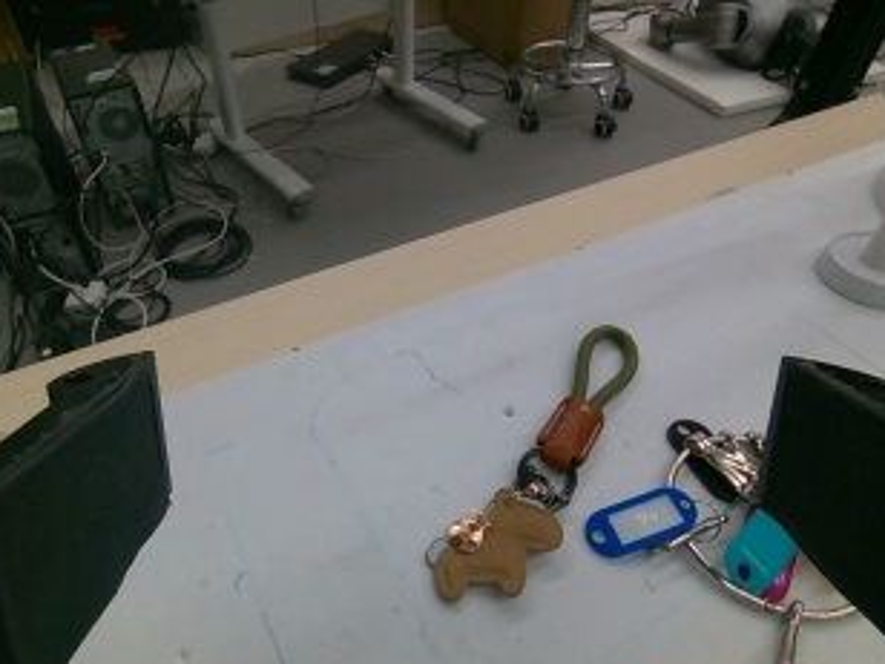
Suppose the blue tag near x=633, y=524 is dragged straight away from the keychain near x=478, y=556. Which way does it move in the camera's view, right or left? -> right
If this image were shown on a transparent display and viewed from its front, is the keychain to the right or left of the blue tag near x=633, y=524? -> left
